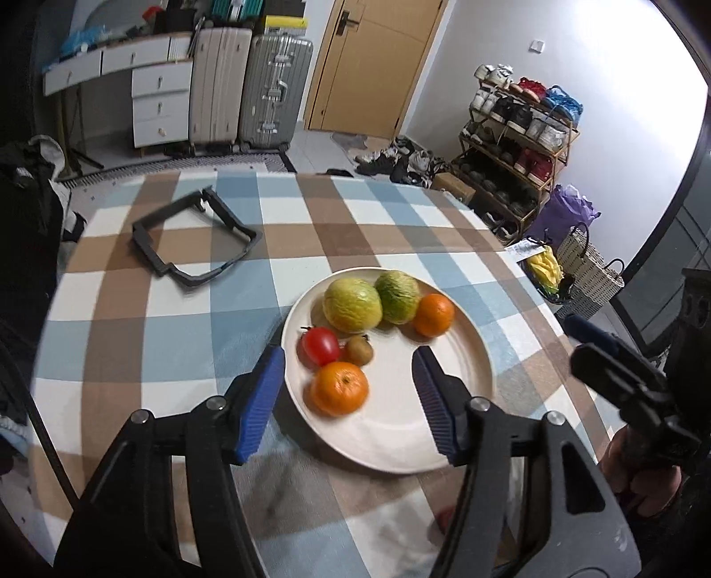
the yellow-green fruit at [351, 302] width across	4.9 cm
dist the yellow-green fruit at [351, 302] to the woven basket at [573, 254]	107.7 cm
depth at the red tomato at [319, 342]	20.8 cm
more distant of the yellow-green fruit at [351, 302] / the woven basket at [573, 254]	the woven basket
